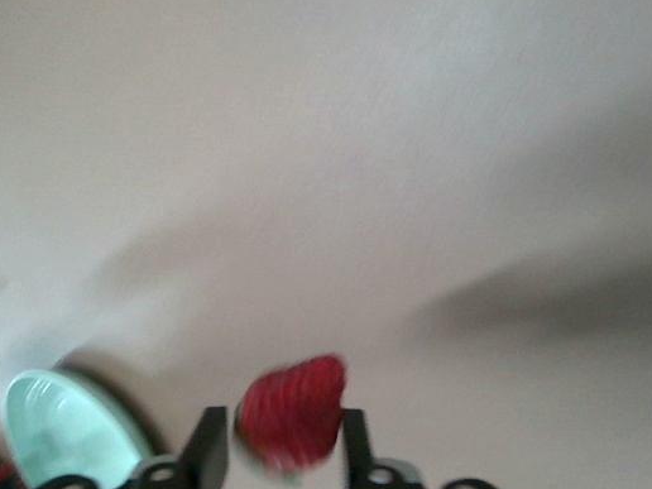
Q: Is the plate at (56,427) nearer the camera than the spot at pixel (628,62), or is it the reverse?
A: the spot at pixel (628,62)
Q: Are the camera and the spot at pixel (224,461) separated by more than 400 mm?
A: nope
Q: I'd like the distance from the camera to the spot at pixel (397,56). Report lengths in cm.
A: 22.9 cm
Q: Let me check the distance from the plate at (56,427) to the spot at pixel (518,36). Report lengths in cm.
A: 51.1 cm
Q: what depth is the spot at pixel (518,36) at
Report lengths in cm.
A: 20.5 cm
